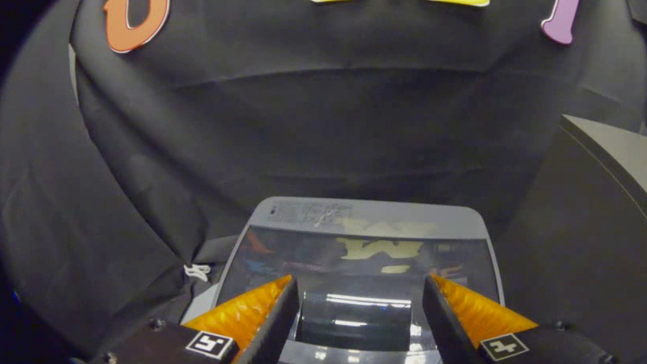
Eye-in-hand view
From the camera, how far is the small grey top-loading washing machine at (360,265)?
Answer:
31.3 centimeters.
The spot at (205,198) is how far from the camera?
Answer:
87.8 centimeters.
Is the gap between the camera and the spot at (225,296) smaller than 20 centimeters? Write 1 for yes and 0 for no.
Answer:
0
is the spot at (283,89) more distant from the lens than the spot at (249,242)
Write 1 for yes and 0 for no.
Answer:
1
